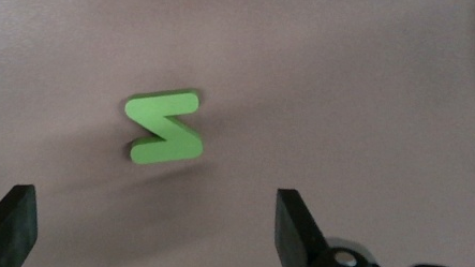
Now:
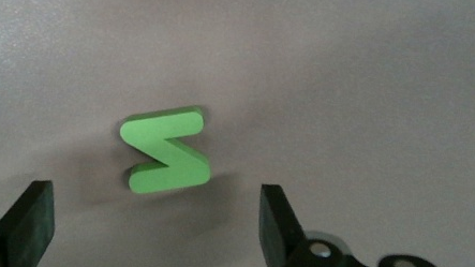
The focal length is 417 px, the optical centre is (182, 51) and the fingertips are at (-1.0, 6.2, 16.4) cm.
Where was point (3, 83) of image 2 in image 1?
[21, 60]
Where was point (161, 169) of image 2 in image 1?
[160, 143]
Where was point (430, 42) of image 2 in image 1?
[398, 41]
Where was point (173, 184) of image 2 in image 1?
[169, 157]
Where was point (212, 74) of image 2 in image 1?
[208, 61]
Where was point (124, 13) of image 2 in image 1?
[133, 3]
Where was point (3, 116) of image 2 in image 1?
[19, 90]
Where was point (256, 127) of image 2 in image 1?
[244, 108]
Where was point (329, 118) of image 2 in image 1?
[308, 104]
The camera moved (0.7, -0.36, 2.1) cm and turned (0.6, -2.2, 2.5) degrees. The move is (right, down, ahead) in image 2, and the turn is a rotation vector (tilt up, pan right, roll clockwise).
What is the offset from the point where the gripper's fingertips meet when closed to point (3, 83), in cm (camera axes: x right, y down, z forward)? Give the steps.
In image 1: (21, 60)
Lens distortion: small
Corrected for the turn = (21, 60) rotated by (-0.6, 2.2, -2.5) degrees = (40, 71)
Shift in x = 40 − 3 = 37 px
Pixels from centre = 40 − 182 = -142 px
Depth = (focal length × move right − pixels from centre × move ahead) / shift = (417 × 0.7 − (-142) × 2.1) / 37 = (291.9 − (-298.2)) / 37 = 590.1 / 37 = 15.9 cm
Right of the camera = (x − centre x) × depth / focal length = (3 − 182) × 15.9 / 417 = -6.8 cm
Down from the camera = (y − centre y) × depth / focal length = (83 − 51) × 15.9 / 417 = 1.2 cm
Offset = (right, down, depth) − fingertips = (-6.8, 1.2, 15.9) − (-1.0, 6.2, 16.4) = (-5.8, -5.0, -0.5) cm
Between the fingers? no
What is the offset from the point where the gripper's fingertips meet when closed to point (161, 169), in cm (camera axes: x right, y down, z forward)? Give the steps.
In image 1: (160, 143)
Lens distortion: small
Corrected for the turn = (160, 143) rotated by (-0.6, 2.2, -2.5) degrees = (180, 148)
Shift in y = 148 − 169 = -21 px
Pixels from centre = 148 − 51 = 97 px
Depth = (focal length × move down − pixels from centre × move ahead) / shift = (417 × (-0.36) − 97 × 2.1) / (-21) = (-150.12 − 203.7) / (-21) = -353.82 / (-21) = 16.8 cm
Right of the camera = (x − centre x) × depth / focal length = (161 − 182) × 16.8 / 417 = -0.8 cm
Down from the camera = (y − centre y) × depth / focal length = (169 − 51) × 16.8 / 417 = 4.8 cm
Offset = (right, down, depth) − fingertips = (-0.8, 4.8, 16.8) − (-1.0, 6.2, 16.4) = (0.2, -1.4, 0.4) cm
Between the fingers? maybe
